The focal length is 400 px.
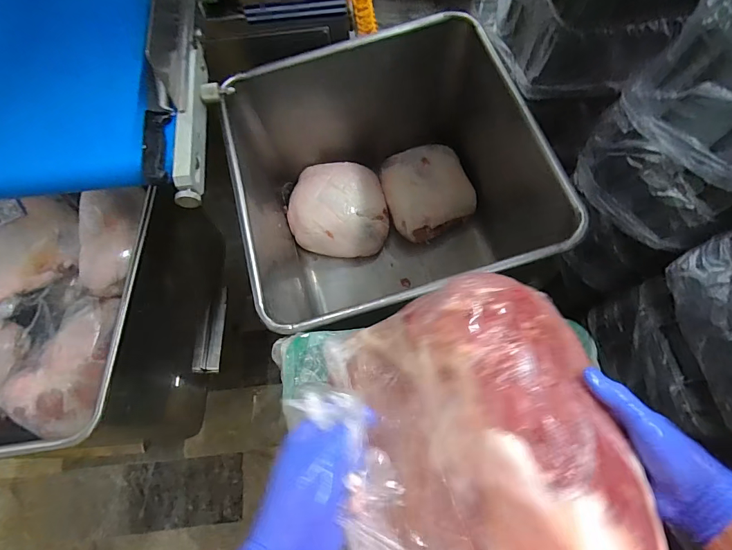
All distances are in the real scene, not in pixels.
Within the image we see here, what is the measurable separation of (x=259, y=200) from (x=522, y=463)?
2.861ft

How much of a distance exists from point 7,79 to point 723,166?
1.264 metres

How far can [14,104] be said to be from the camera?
739mm

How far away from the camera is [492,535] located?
12.72 inches

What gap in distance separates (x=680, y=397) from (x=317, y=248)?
98.3 cm

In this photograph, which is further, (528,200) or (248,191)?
(528,200)

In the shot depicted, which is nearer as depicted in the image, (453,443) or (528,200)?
(453,443)

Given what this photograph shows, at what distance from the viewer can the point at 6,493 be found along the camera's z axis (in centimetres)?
128.3

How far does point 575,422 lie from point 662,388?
751mm

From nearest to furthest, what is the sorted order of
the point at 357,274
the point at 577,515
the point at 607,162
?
the point at 577,515 < the point at 607,162 < the point at 357,274

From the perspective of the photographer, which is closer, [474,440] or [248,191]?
[474,440]

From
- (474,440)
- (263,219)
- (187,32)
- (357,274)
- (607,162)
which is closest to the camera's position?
(474,440)

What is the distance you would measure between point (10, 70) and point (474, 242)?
3.887 ft

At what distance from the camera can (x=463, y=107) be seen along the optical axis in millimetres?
1120

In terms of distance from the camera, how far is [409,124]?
1215mm

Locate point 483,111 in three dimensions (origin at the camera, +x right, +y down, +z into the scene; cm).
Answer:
(31.7, -43.7, 106.1)

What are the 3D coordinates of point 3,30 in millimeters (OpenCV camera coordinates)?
(-649, -437, 709)

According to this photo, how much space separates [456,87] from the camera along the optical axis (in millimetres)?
1090

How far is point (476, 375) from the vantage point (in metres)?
0.347

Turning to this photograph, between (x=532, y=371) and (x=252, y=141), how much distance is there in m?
0.924

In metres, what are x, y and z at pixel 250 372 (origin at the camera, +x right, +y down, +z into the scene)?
(-0.420, 0.353, 1.433)

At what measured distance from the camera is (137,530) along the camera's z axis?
1.203m

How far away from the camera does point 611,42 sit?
91.6 centimetres
